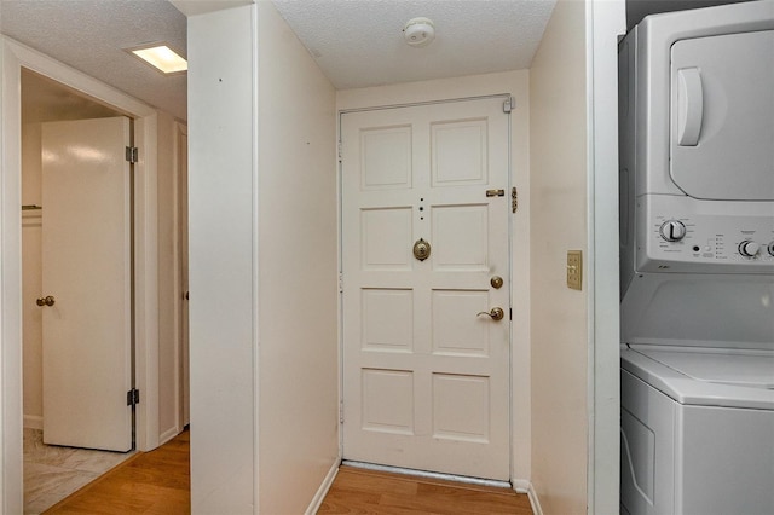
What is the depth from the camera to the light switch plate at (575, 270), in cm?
116.0
